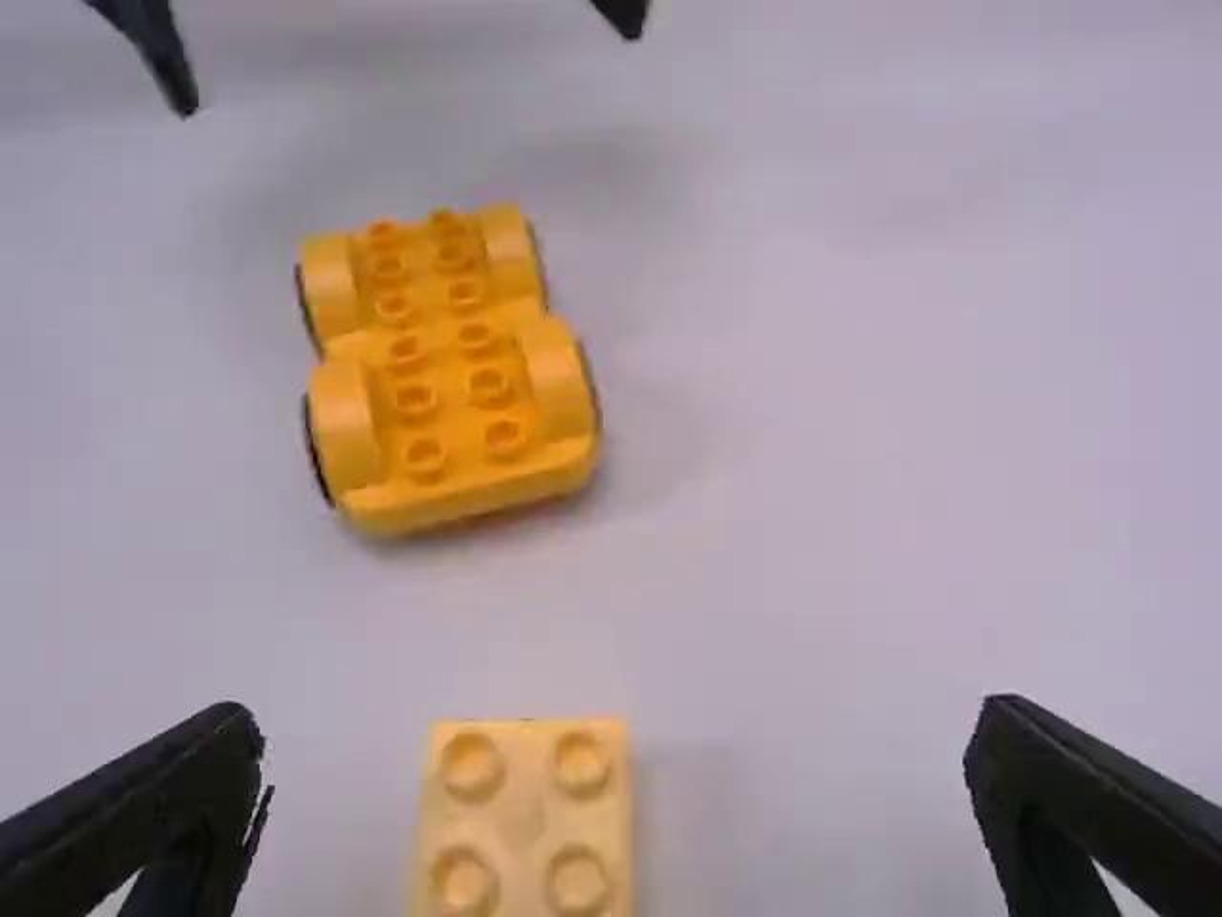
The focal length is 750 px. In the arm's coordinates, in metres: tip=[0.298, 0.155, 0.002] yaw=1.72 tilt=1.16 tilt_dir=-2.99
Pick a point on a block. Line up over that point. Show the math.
Block: at (524, 797)
Spot straight below the gripper: (619, 797)
Gap right in the image ~ -0.014 m
Gap up in the image ~ 0.000 m
Image right, in the arm's axes = (cos(yaw), sin(yaw)) = (cos(1.72), sin(1.72)) = (-0.149, 0.989)
Image up, in the arm's axes = (-sin(yaw), cos(yaw)) = (-0.989, -0.149)
Move = gap right * image right + gap up * image up = -0.014 * (-0.149, 0.989) + 0.000 * (-0.989, -0.149) = (0.002, -0.014) m
Target = tip + move = (0.298, 0.155) + (0.002, -0.014) = (0.300, 0.141) m
Length of the move = sqrt(0.002**2 + (-0.014)**2) = 0.014 m
Lined up already (within 0.02 m)? 0.014 < 0.02, so yes
